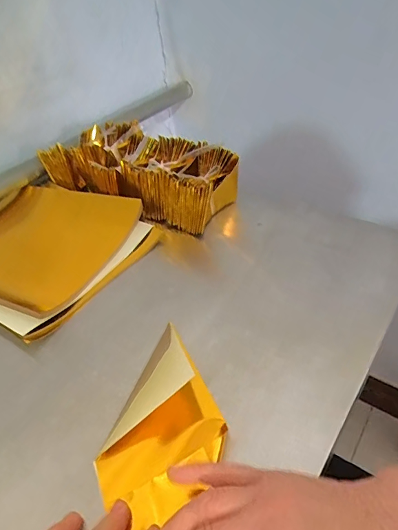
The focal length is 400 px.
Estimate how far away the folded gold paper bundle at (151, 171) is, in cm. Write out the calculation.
Edge pixels: (57, 143), (231, 203)
Real span: about 27.1 cm
Span in pixels = sqrt((231 - 57)^2 + (203 - 143)^2) = 184 px
Depth = focal length * real span / span in pixels = 400 * 27.1 / 184 = 58.9 cm
